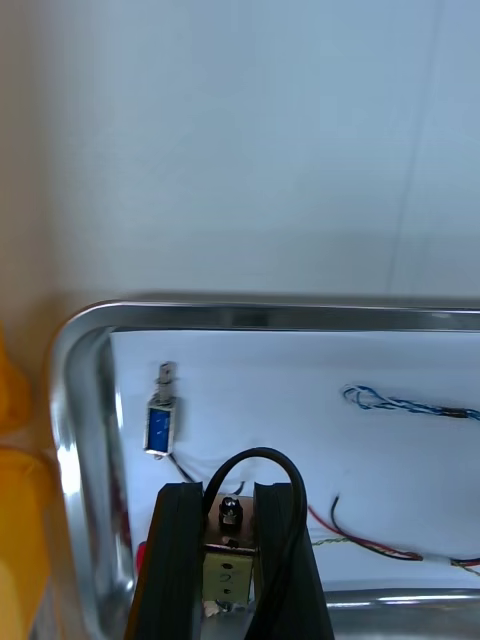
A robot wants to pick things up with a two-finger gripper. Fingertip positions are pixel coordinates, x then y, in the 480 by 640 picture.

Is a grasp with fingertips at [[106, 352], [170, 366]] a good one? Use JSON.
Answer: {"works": false, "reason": "misses"}

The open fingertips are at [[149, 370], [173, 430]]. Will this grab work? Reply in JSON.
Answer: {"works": false, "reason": "finger_hits_object"}

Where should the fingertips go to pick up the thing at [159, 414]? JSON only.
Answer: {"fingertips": [[127, 417], [193, 423]]}

